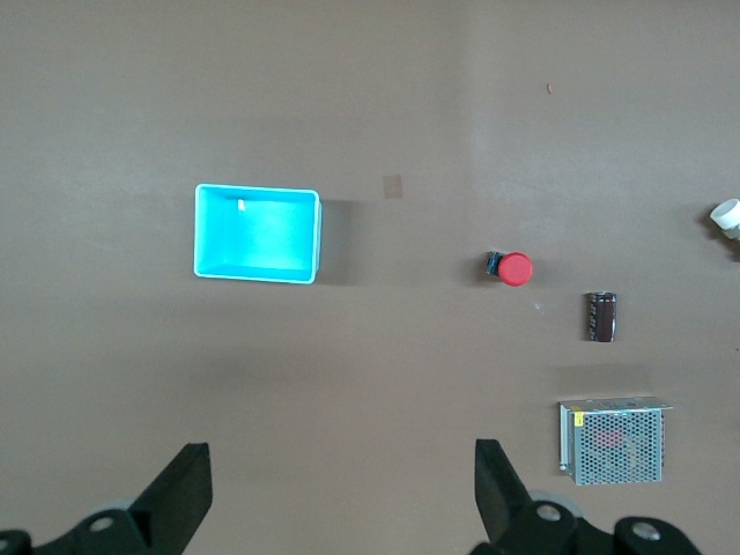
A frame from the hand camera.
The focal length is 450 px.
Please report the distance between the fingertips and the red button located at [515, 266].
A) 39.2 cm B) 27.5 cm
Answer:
A
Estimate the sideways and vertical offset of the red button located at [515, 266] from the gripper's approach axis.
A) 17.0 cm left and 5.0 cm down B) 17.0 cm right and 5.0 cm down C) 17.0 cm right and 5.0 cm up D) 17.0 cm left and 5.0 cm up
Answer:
C
